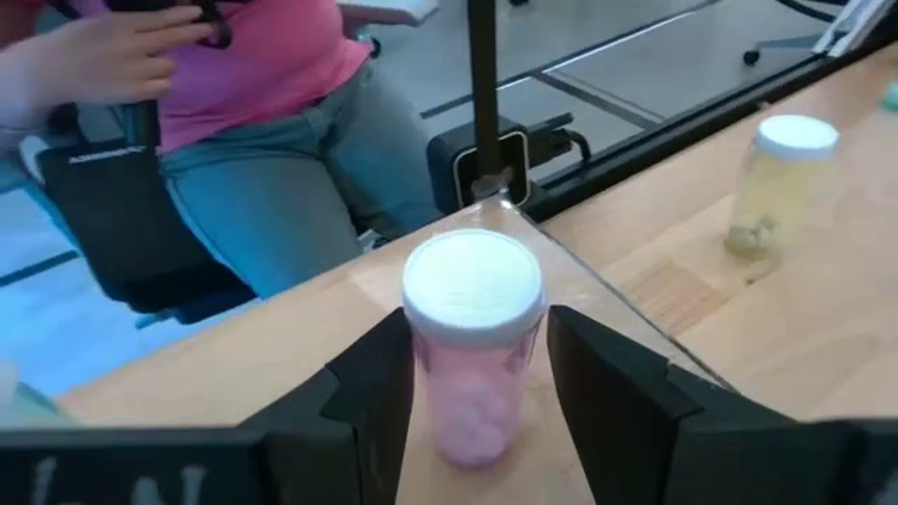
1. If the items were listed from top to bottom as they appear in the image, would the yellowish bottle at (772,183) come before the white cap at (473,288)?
yes
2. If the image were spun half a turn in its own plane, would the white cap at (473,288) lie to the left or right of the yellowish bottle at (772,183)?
right
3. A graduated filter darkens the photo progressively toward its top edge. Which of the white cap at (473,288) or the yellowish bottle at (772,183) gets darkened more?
the yellowish bottle
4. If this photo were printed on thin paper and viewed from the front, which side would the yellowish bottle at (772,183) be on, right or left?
right
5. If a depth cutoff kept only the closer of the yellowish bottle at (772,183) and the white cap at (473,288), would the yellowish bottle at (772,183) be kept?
no
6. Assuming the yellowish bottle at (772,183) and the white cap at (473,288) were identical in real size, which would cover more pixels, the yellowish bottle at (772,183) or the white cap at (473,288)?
the white cap
